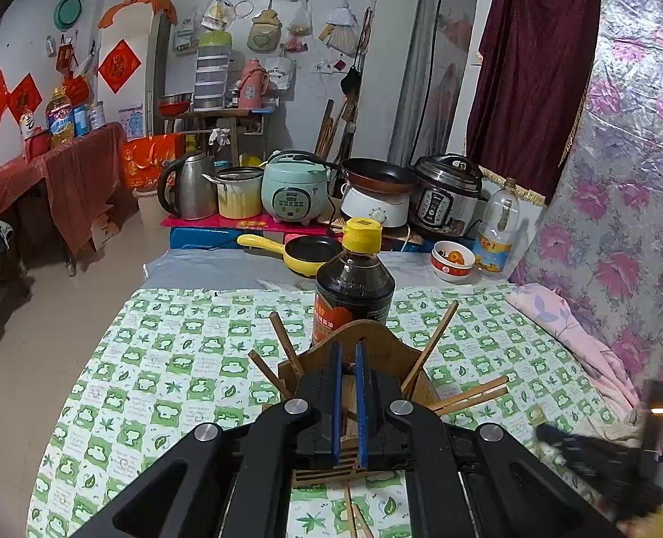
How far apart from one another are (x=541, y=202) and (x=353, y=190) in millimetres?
551

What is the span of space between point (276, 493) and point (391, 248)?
879 millimetres

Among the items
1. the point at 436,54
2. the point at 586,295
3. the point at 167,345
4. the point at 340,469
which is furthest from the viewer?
the point at 436,54

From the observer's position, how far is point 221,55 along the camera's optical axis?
1419mm

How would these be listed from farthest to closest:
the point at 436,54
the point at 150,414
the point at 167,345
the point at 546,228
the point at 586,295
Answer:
the point at 436,54, the point at 546,228, the point at 586,295, the point at 167,345, the point at 150,414

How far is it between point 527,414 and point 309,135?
2.305 metres

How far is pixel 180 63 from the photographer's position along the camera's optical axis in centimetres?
162.4

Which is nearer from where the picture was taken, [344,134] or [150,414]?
[150,414]

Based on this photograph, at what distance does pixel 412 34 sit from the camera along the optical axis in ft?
5.058

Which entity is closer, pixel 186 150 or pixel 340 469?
pixel 340 469

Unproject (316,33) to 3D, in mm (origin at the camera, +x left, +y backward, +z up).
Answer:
(142, -1645, 1768)

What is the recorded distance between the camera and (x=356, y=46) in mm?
1707

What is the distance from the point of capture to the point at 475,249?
29.41 inches

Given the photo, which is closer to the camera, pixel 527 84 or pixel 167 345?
pixel 167 345

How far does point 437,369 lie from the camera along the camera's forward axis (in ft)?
1.437

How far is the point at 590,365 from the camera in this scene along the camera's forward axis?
407mm

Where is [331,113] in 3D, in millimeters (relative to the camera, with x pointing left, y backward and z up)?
(11, -2059, 1231)

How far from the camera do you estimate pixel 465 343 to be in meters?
0.495

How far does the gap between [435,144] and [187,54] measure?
2103mm

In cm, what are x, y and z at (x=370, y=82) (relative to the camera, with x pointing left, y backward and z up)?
(-25.8, -177.8, 135.6)

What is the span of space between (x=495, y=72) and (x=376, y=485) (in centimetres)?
119.7

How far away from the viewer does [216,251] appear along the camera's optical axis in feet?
2.457

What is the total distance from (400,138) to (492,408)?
80.90 inches
